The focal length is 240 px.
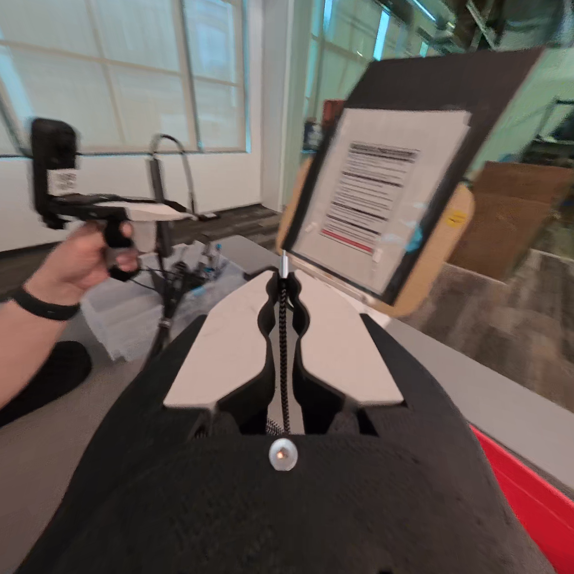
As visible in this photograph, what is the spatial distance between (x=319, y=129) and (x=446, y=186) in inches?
147.49

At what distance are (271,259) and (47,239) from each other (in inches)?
102.84

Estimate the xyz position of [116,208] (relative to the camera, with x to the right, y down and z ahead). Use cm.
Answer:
(-19.4, -9.0, 27.4)

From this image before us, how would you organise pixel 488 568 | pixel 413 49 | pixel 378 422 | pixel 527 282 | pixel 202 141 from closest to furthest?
1. pixel 488 568
2. pixel 378 422
3. pixel 527 282
4. pixel 202 141
5. pixel 413 49

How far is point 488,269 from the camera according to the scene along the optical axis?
2.263 meters

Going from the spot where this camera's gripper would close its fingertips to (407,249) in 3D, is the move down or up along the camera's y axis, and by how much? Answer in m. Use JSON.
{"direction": "up", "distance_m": 0.056}

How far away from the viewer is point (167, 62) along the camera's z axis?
2366 mm

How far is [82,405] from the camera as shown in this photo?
0.386 metres

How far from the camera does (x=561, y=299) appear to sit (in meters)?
2.064

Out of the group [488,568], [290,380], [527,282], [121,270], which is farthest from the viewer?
[527,282]

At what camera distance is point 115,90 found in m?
2.184

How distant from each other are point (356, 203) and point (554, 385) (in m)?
1.746

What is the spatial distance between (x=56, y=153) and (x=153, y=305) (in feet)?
1.246

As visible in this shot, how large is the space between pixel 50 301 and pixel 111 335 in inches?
4.33

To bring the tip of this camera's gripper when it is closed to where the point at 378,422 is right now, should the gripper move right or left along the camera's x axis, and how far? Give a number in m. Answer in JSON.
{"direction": "right", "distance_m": 0.024}

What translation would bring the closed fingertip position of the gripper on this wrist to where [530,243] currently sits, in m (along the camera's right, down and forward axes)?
(2.058, -0.363, 1.892)

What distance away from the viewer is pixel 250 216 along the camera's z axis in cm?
335.9

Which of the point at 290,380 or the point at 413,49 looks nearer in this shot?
the point at 290,380

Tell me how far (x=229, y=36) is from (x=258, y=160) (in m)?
1.256

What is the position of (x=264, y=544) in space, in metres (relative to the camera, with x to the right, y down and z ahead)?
(-0.004, 0.042, 0.039)

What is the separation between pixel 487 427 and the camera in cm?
39.8

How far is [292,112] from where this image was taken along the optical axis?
3.185m

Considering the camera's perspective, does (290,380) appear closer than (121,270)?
No

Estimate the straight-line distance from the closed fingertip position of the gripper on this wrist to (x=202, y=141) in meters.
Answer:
3.407

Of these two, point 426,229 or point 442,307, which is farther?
point 442,307

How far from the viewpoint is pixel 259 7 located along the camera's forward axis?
8.649ft

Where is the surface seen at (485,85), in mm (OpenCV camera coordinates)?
(298, -302, 362)
